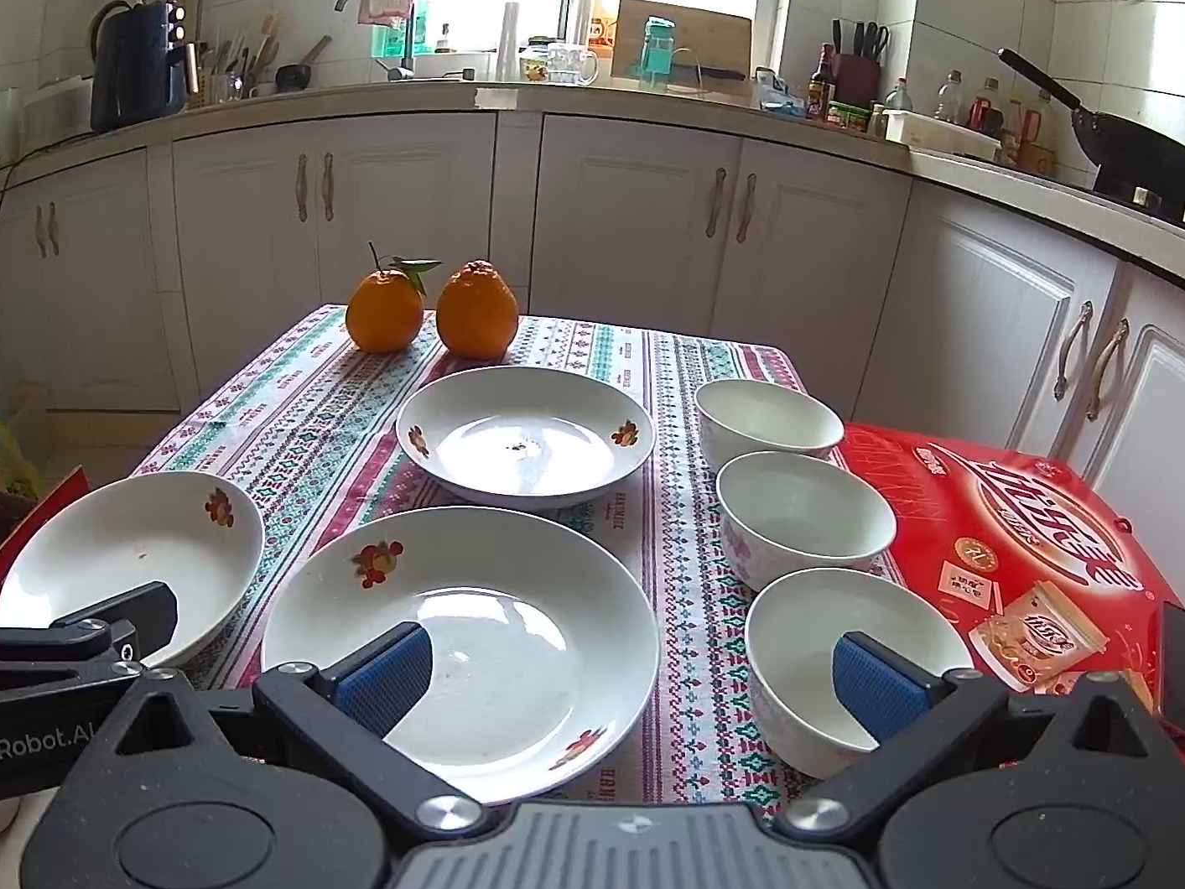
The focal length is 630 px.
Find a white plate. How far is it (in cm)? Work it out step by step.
Location: (509, 437)
Opposite edges: (396, 421), (650, 453)
Size in pixels = sqrt((650 - 396)^2 + (453 - 421)^2) = 256 px
Actual size ≈ 18.1 cm
Depth = focal length * actual size / size in pixels = 630 * 18.1 / 256 = 44.5 cm
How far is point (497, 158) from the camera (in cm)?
106.1
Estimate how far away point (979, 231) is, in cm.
89.3
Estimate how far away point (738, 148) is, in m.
1.074
